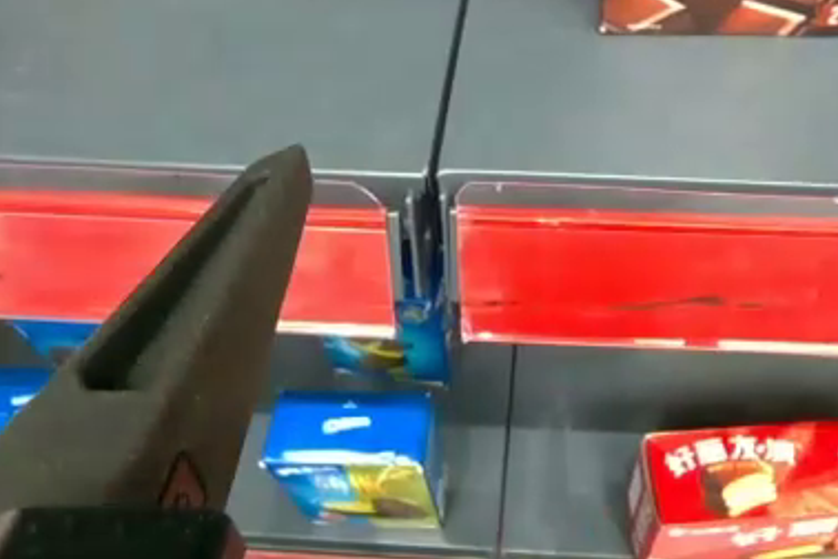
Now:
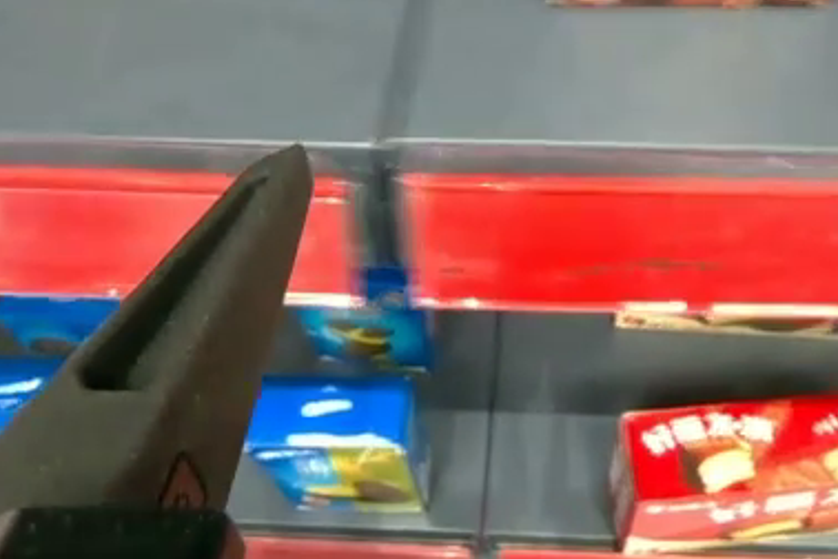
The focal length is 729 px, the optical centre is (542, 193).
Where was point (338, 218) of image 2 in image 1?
[377, 248]
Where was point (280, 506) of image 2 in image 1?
[295, 521]
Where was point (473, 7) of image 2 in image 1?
[514, 33]
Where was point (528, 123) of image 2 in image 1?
[574, 155]
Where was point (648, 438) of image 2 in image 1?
[670, 459]
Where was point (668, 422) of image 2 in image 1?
[691, 444]
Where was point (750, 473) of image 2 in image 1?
[772, 496]
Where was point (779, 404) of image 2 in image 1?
[802, 427]
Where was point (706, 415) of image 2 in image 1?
[729, 438]
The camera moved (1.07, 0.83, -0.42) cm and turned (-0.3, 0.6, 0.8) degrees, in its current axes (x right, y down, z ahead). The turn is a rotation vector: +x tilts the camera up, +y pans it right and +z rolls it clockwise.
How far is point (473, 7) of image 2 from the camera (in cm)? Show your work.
In image 1: (514, 33)
Lens distortion: small
Without the rotation = (514, 33) rotated by (0.3, -0.6, -0.8) degrees = (504, 29)
Shift in x = 504 − 473 = 31 px
Pixels from centre = 504 − 542 = -38 px
Depth = (focal length × move right − pixels from centre × move ahead) / shift = (729 × 1.07 − (-38) × (-0.42)) / 31 = (780.03 − 15.96) / 31 = 764.07 / 31 = 24.6 cm
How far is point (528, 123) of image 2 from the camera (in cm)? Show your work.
In image 1: (574, 155)
Lens distortion: small
Without the rotation = (574, 155) rotated by (0.3, -0.6, -0.8) degrees = (566, 151)
Shift in x = 566 − 528 = 38 px
Pixels from centre = 566 − 542 = 24 px
Depth = (focal length × move right − pixels from centre × move ahead) / shift = (729 × 1.07 − 24 × (-0.42)) / 38 = (780.03 − (-10.08)) / 38 = 790.11 / 38 = 20.8 cm
